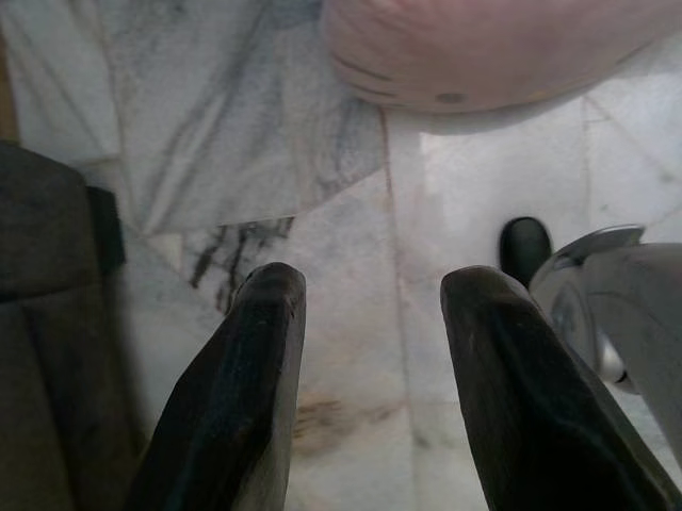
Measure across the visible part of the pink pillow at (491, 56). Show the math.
Physical size: about 29.5 cm
Endpoints: (331, 56), (629, 56)
Size in the image = 629 - 331 = 298 px
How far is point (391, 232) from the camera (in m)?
0.633
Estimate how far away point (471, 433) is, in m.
0.083
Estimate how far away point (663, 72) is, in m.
0.541
